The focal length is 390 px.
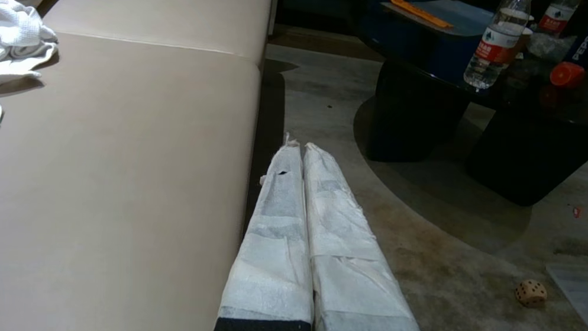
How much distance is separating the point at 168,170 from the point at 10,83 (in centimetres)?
30.8

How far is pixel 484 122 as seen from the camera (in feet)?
5.588

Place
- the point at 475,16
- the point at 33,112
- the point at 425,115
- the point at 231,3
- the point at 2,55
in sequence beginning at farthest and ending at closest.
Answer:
the point at 475,16 > the point at 425,115 > the point at 231,3 > the point at 2,55 > the point at 33,112

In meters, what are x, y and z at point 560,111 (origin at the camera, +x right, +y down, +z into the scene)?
(0.563, -0.113, 0.854)

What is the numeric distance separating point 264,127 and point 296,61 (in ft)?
2.226

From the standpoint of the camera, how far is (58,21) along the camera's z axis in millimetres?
804

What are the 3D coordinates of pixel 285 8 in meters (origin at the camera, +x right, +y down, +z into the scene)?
(-0.054, -0.925, 2.298)

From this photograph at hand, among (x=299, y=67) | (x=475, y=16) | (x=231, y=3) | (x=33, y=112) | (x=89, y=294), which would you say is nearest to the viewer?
(x=89, y=294)

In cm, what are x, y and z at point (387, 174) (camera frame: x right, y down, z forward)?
(31.5, 3.6, 132.4)

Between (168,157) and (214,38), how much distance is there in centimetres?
46.9

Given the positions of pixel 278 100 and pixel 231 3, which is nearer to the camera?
pixel 231 3

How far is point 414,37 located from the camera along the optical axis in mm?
1113

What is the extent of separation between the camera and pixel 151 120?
1.784 ft

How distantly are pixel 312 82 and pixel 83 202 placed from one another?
1505 millimetres

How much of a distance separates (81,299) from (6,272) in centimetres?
7.5

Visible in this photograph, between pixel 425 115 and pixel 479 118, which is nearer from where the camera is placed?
pixel 425 115

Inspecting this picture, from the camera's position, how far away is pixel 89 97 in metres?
0.557

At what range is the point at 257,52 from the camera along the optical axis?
87.2 cm

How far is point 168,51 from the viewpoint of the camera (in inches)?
30.33

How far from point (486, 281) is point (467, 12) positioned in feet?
3.180

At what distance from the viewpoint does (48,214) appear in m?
0.376

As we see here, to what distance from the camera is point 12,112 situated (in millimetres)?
493
